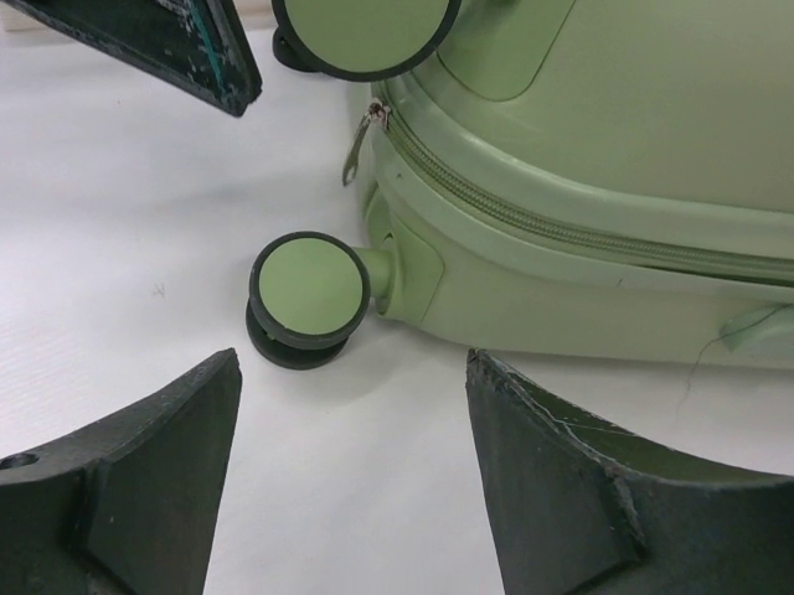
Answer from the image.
With the zip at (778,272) as the goal, is the required motion of the sage-green suitcase at (617,160) to the left or to the right in the image?
[A] left
[B] right
-> [B] right
Choose right or left: where is the green-capped wheel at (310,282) relative to the gripper jaws in the photo?
[A] right
[B] left
-> [B] left
Picture-wise, is the sage-green suitcase at (617,160) up or down from the green-capped wheel?
[A] up
[B] down
-> [A] up
